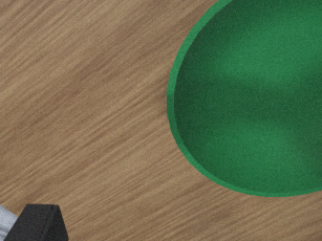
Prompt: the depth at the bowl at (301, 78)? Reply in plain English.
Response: I'd estimate 17 centimetres.

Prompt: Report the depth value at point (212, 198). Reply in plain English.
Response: Roughly 22 centimetres.

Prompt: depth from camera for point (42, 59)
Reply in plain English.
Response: It's roughly 17 centimetres from the lens.

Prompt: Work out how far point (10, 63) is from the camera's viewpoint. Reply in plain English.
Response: I'd say 17 centimetres.

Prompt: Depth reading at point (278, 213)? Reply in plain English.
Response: Roughly 22 centimetres.

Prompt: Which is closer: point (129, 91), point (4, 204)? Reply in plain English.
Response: Point (129, 91).

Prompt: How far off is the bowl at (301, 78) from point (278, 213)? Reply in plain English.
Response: About 10 centimetres apart.

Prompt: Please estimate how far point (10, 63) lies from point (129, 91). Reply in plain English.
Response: Roughly 6 centimetres in a straight line.

